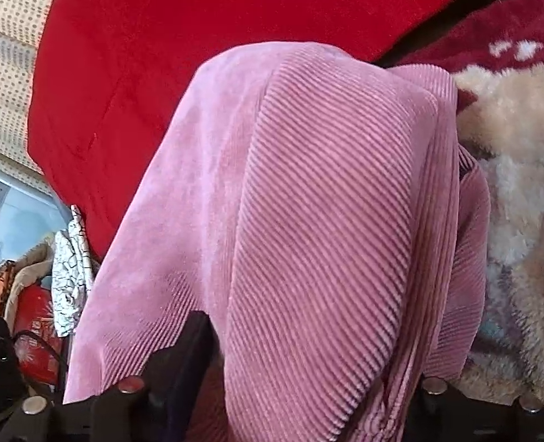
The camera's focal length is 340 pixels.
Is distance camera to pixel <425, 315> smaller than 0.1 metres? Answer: Yes
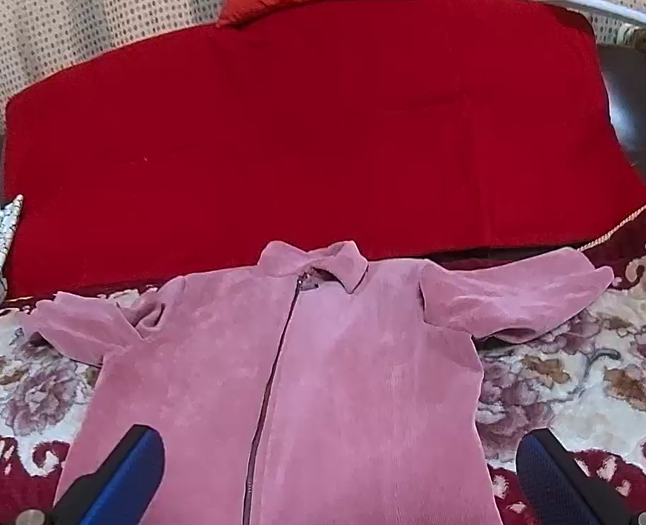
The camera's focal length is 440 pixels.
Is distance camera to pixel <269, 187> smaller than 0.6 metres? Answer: No
